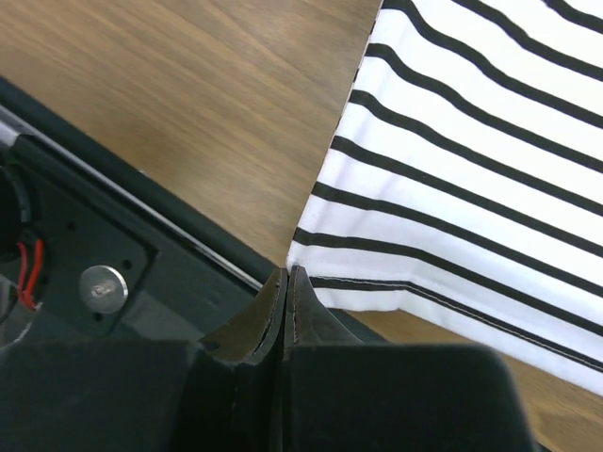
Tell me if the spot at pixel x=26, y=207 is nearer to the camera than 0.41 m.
yes
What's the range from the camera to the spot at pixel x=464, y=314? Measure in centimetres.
19.6 cm
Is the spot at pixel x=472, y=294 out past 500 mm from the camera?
no
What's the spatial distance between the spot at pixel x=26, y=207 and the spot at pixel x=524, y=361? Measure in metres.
0.294 m
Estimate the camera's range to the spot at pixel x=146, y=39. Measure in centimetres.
20.0 cm
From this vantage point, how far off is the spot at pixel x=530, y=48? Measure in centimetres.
16.6 cm
